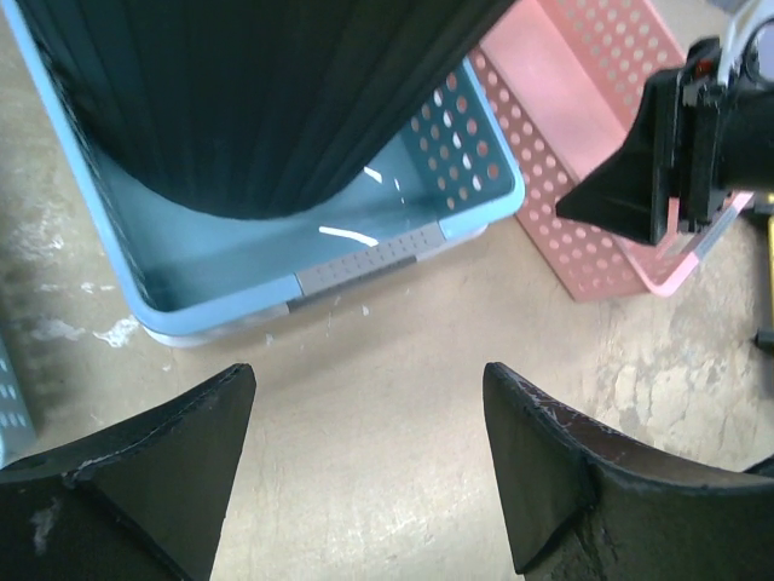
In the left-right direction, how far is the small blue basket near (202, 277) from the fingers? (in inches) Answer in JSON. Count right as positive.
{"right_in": -4.0}

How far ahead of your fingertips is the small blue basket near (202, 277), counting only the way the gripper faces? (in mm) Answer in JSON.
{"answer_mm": 112}

